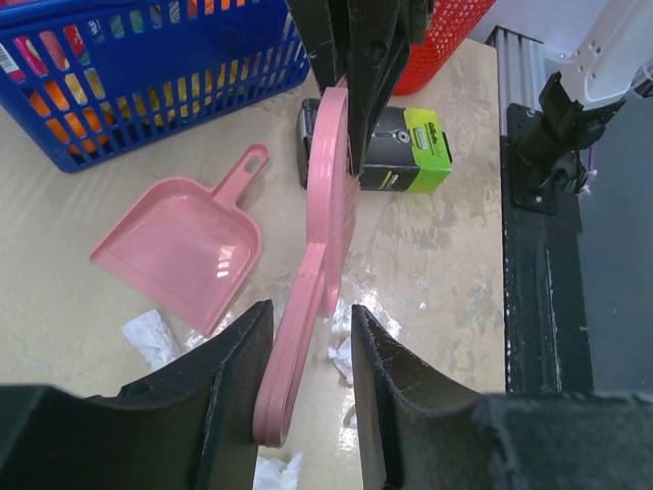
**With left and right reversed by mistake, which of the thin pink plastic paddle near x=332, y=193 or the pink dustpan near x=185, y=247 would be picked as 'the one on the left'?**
the thin pink plastic paddle

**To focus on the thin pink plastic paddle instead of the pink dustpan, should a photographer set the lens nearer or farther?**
nearer

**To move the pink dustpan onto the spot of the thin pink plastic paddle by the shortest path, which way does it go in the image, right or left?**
right

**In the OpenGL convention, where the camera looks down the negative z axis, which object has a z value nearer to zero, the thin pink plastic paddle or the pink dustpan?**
the thin pink plastic paddle

